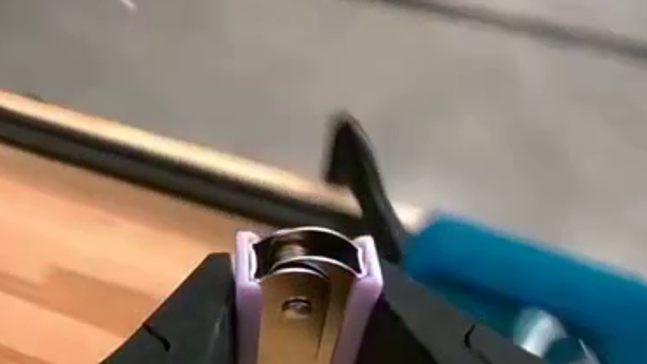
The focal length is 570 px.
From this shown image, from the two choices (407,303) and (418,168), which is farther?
(418,168)

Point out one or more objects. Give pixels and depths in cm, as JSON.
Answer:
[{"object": "purple-and-metal staple remover", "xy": [300, 343], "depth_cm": 9.2}]

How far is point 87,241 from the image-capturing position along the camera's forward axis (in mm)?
346

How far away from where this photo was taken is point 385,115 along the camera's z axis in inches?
61.32

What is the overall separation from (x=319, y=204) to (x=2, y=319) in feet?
0.68

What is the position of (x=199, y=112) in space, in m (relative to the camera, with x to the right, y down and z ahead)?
(-0.344, -0.191, 1.512)

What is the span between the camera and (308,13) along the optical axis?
1.77 meters

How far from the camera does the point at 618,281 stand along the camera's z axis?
0.30 meters

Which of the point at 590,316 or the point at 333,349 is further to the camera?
the point at 590,316

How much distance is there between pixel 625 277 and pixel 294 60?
4.688 feet

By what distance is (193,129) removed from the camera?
1.48m

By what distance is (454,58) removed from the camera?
1.70m

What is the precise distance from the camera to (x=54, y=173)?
371mm

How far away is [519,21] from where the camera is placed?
5.920 feet

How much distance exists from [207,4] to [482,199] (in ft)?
3.34

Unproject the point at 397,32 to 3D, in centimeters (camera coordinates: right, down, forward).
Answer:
(21.6, -45.3, 174.3)

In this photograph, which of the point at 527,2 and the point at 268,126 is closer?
the point at 268,126

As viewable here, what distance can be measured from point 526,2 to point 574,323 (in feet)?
5.67
